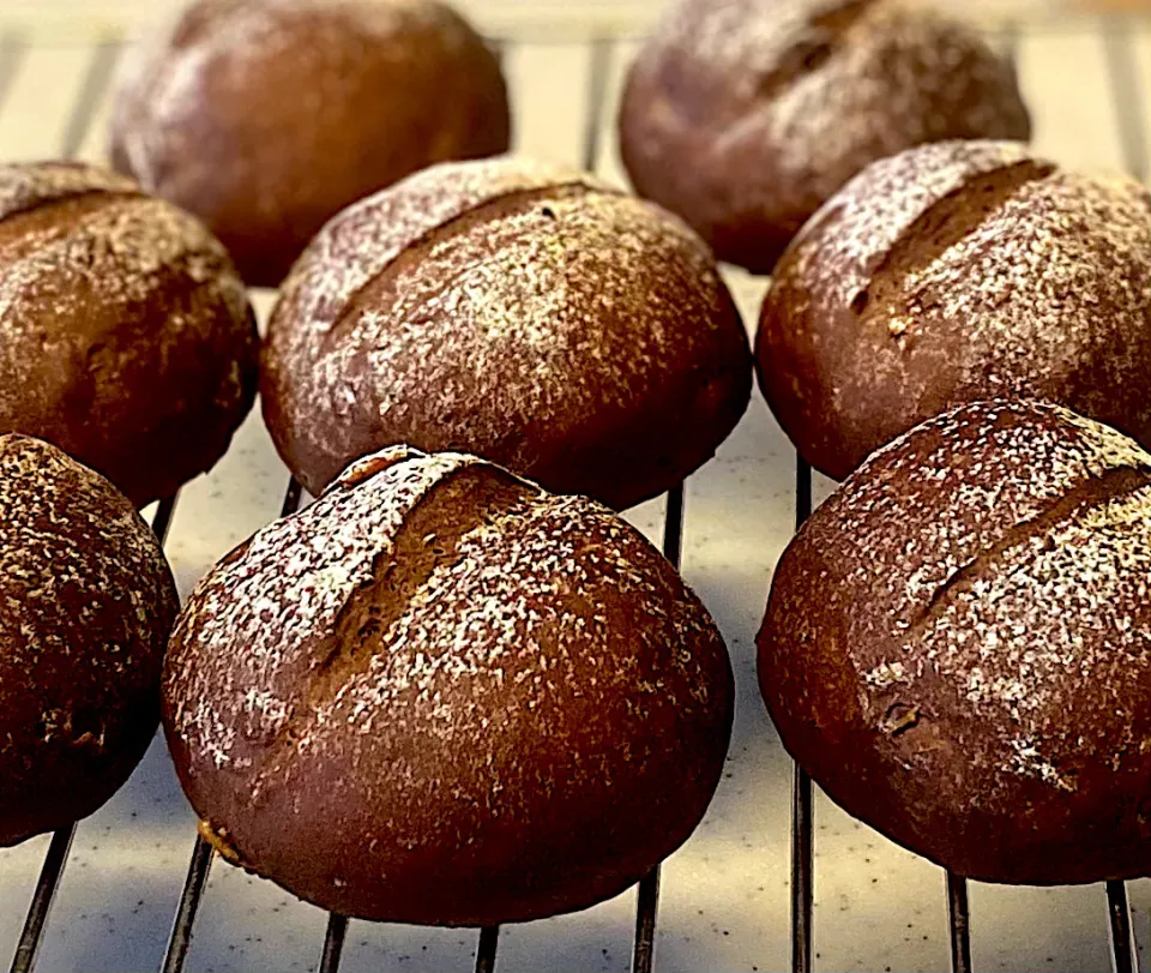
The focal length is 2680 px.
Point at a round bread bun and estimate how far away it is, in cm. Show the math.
Position in the image: (446, 701)
Edge pixels: (163, 686), (729, 710)
Size in the image = √((729 − 163)² + (710 − 686)²) = 567 px
Actual size ≈ 9.8 cm
Depth = focal length × actual size ÷ size in the image = 2680 × 9.8 ÷ 567 = 46.3 cm
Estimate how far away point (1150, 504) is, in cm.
47.5
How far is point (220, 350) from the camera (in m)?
0.58
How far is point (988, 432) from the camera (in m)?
0.49
